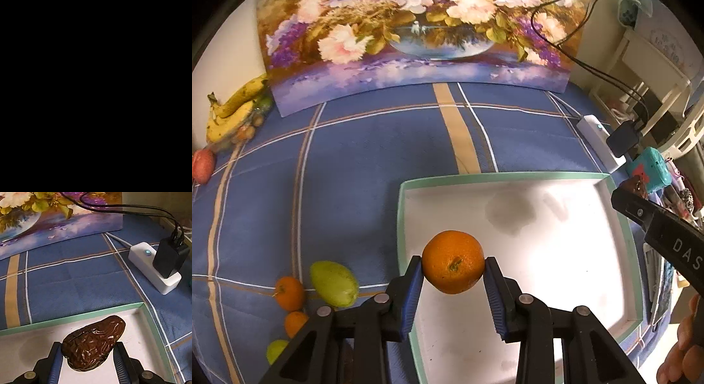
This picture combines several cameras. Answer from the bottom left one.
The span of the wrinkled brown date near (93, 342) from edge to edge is 30 mm.
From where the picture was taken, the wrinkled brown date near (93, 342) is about 108 mm away.
